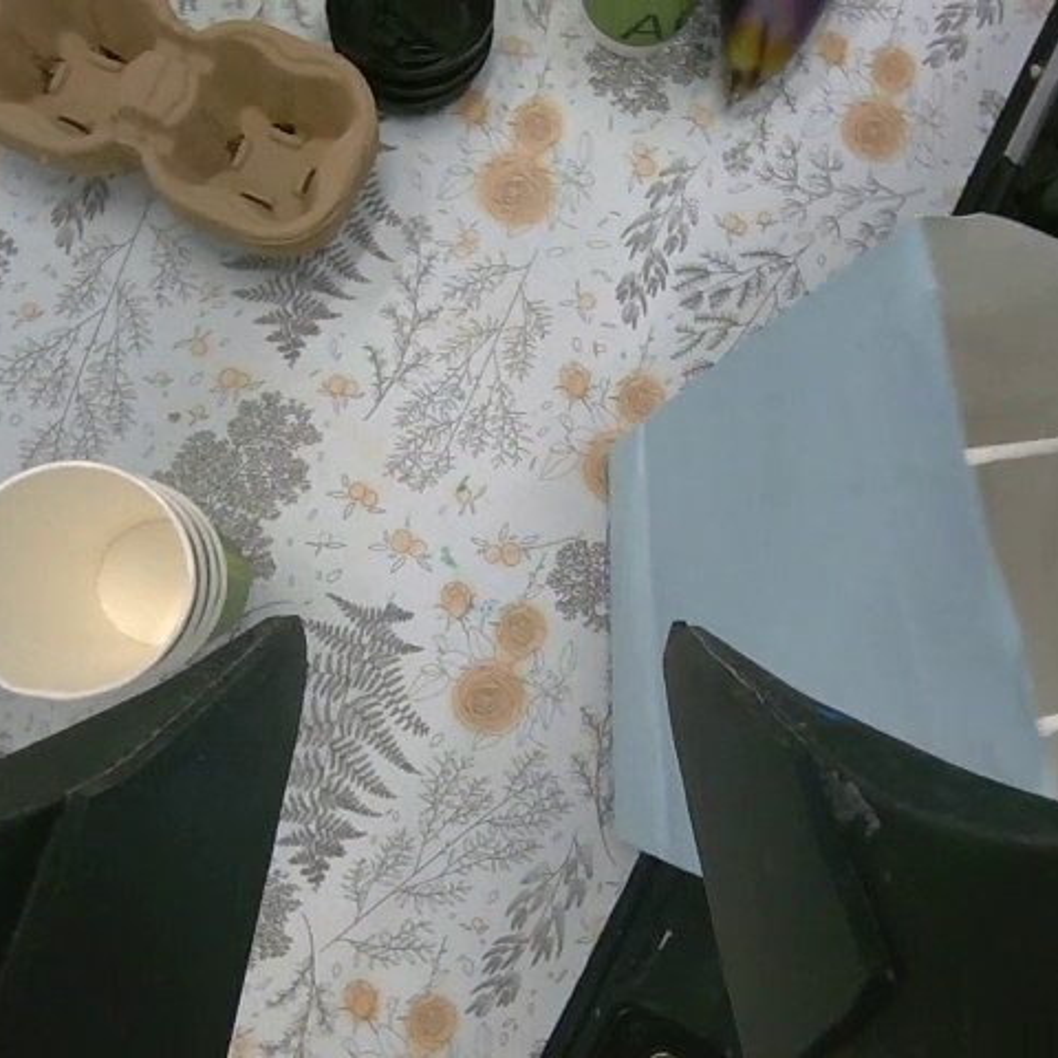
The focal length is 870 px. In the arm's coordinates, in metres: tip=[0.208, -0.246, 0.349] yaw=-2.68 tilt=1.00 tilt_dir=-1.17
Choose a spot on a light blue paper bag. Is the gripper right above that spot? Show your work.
Light blue paper bag: at (805, 516)
Spot straight below the gripper: (443, 640)
Error right in the image ≈ 0.108 m
Error up in the image ≈ 0.039 m
Image right, in the arm's axes = (cos(yaw), sin(yaw)) = (cos(-2.68), sin(-2.68)) = (-0.895, -0.445)
Image up, in the arm's axes = (-sin(yaw), cos(yaw)) = (0.445, -0.895)
Move = error right * image right + error up * image up = 0.108 * (-0.895, -0.445) + 0.039 * (0.445, -0.895) = (-0.079, -0.083) m
Target = tip + move = (0.208, -0.246) + (-0.079, -0.083) = (0.129, -0.329) m
Distance to move = sqrt((-0.079)^2 + (-0.083)^2) = 0.115 m
Lined up (within 0.02 m)? 0.115 >= 0.02, so no
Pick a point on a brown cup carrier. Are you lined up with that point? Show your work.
Brown cup carrier: at (247, 120)
Spot straight below the gripper: (443, 640)
Error right in the image ≈ -0.111 m
Error up in the image ≈ 0.283 m
Image right, in the arm's axes = (cos(yaw), sin(yaw)) = (cos(-2.68), sin(-2.68)) = (-0.895, -0.445)
Image up, in the arm's axes = (-sin(yaw), cos(yaw)) = (0.445, -0.895)
Move = error right * image right + error up * image up = -0.111 * (-0.895, -0.445) + 0.283 * (0.445, -0.895) = (0.225, -0.204) m
Target = tip + move = (0.208, -0.246) + (0.225, -0.204) = (0.433, -0.450) m
Distance to move = sqrt(0.225^2 + (-0.204)^2) = 0.304 m
Lined up (within 0.02 m)? 0.304 >= 0.02, so no
